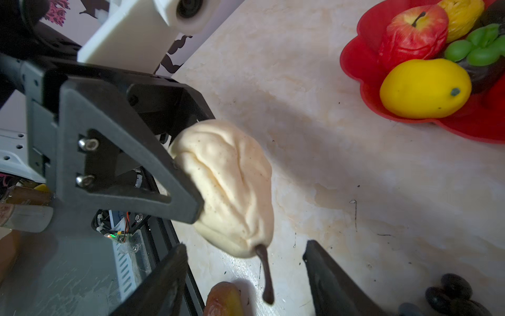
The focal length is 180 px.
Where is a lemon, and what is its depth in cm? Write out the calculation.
Location: (427, 88)
Edges: (424, 60), (426, 117)
Size in the image = sqrt((426 - 424)^2 + (117 - 60)^2) = 57 px
True size: about 5.6 cm
Depth = focal length * true size / size in the image = 180 * 5.6 / 57 = 17.7 cm
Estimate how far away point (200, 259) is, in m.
0.28
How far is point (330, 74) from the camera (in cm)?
32.0
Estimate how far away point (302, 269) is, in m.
0.22
